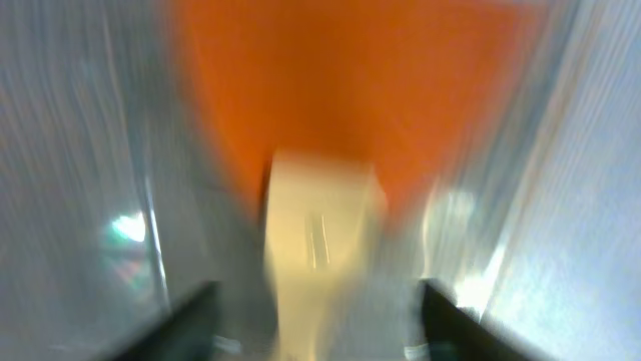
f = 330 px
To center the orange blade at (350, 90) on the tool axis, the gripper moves 1.1 cm right and 5.0 cm up.
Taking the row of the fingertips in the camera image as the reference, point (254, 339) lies below it.
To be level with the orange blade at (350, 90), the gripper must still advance 5.1 cm.
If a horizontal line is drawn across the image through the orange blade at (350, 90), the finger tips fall below it.
